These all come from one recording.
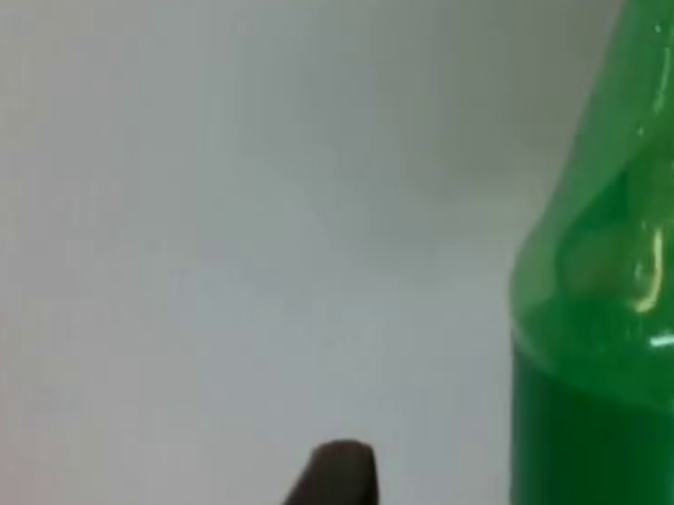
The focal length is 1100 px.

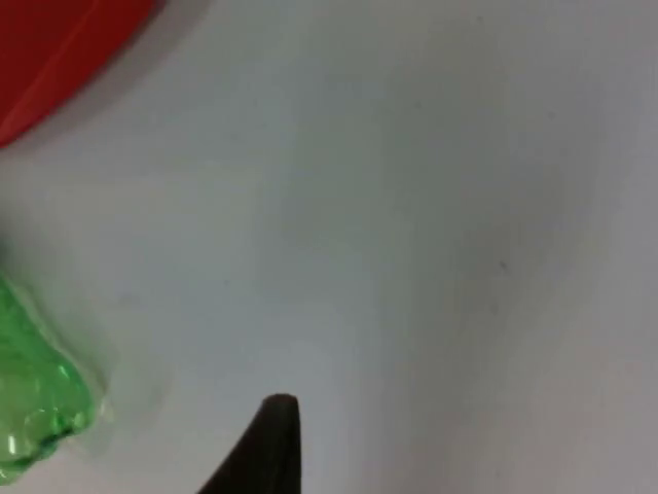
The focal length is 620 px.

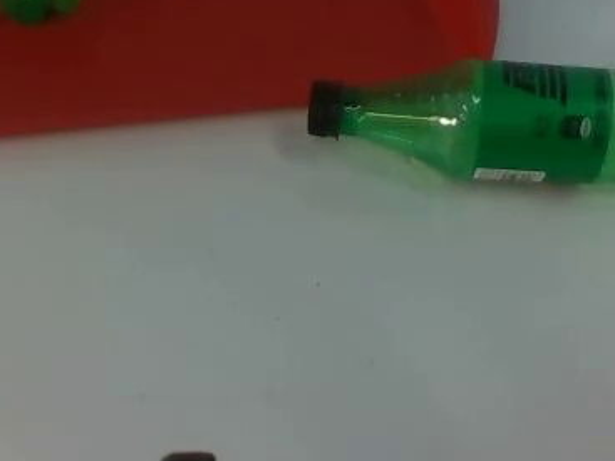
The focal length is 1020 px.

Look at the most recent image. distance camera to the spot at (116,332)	0.467m
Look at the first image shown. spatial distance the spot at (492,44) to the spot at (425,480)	0.079m
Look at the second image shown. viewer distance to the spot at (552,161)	0.353m
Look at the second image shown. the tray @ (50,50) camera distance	0.347m
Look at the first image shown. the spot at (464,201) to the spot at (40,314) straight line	0.077m
